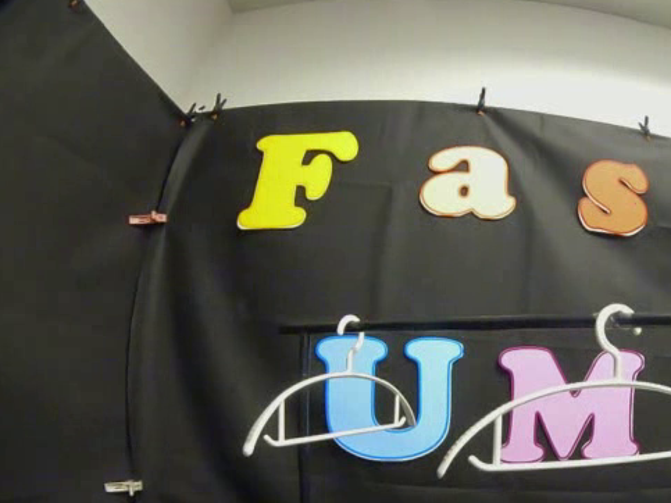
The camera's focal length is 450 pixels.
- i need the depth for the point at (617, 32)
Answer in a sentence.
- The range from the camera to the point at (617, 32) is 1556 mm.
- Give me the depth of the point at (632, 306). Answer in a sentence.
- The picture puts the point at (632, 306) at a depth of 877 mm.
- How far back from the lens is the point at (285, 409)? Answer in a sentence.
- The point at (285, 409) appears at a camera distance of 939 mm.
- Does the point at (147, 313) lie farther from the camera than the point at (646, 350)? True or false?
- true
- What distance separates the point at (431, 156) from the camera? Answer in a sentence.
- The camera depth at the point at (431, 156) is 1126 mm.
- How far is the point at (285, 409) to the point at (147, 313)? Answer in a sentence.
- The distance from the point at (285, 409) to the point at (147, 313) is 454 mm.
